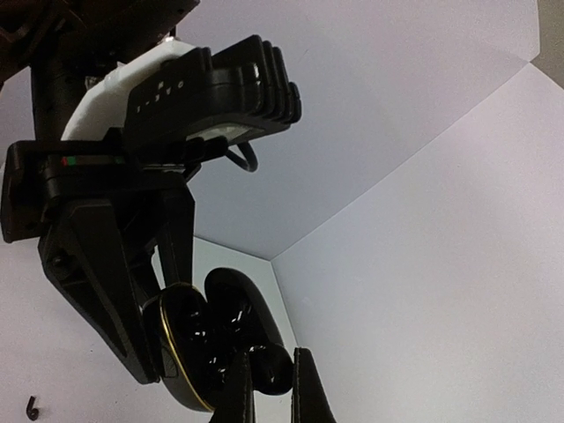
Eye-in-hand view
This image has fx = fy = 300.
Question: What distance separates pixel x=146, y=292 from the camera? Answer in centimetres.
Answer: About 13.9 cm.

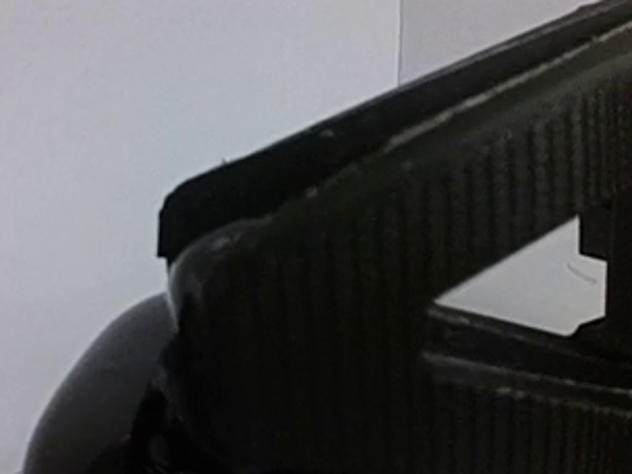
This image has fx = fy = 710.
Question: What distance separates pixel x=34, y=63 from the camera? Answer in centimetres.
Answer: About 57.2 cm.

